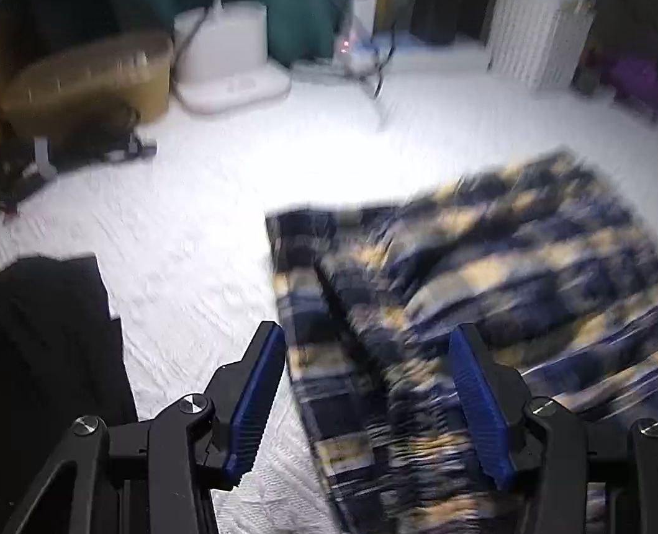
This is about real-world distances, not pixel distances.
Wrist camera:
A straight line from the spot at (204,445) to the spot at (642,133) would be 546 mm long.
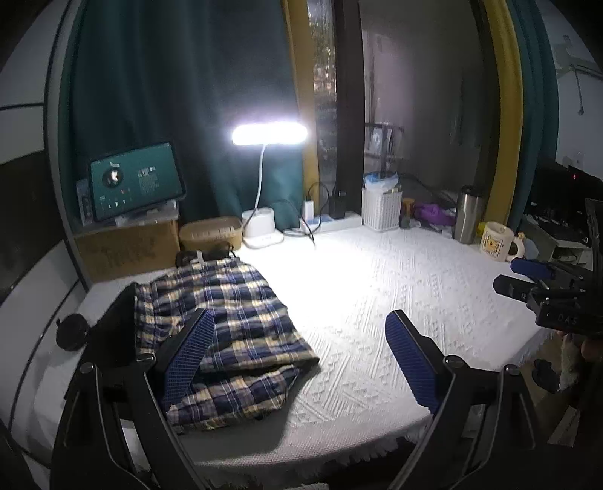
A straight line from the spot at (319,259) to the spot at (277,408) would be 355 mm long.
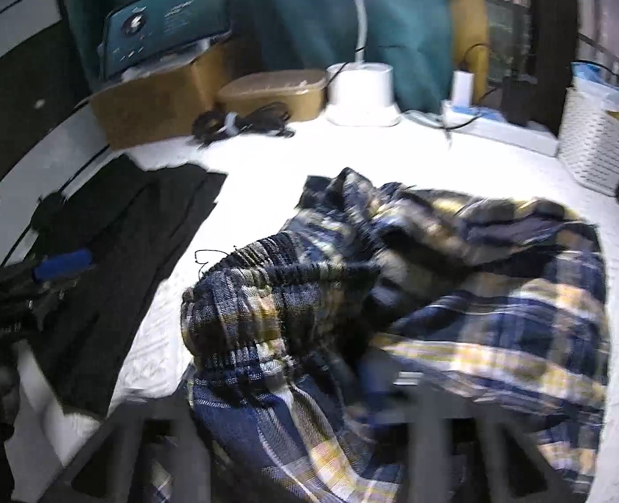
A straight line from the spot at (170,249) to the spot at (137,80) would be 334 mm long.
